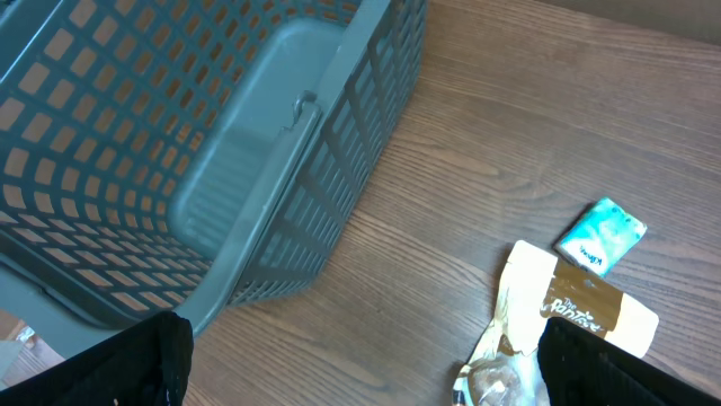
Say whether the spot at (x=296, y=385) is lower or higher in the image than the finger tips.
The spot at (x=296, y=385) is lower in the image.
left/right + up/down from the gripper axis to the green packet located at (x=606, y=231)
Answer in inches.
Shift 10.1 inches right and 4.7 inches down.
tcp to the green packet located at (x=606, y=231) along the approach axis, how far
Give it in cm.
Roughly 25.7 centimetres ahead of the tips.
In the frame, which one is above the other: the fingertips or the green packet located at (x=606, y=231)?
In the frame, the green packet located at (x=606, y=231) is above the fingertips.
